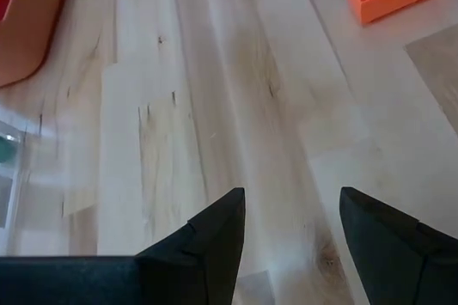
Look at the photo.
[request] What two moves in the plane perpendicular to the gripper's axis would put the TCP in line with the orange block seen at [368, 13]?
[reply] 6.3 centimeters right, 8.3 centimeters up
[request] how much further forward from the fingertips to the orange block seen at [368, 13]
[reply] about 12.7 centimeters
